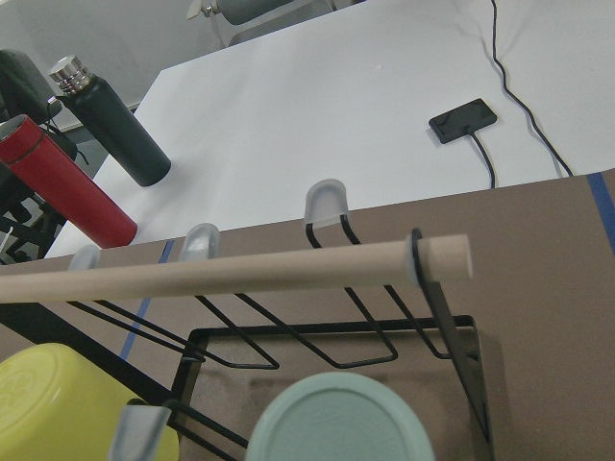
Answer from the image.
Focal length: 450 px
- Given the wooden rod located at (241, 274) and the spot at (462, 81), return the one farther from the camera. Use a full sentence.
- Out of the wooden rod located at (241, 274) and the spot at (462, 81), the one further from the camera is the spot at (462, 81).
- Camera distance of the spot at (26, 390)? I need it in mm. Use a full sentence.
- The estimated depth of the spot at (26, 390) from the camera is 193 millimeters.
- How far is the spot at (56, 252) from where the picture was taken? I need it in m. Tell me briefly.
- The spot at (56, 252) is at a depth of 0.757 meters.
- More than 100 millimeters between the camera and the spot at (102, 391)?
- Yes.
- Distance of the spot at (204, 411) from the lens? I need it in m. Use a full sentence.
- The estimated depth of the spot at (204, 411) from the camera is 0.341 meters.
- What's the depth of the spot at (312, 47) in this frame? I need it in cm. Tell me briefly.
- The spot at (312, 47) sits 90.5 centimeters from the camera.
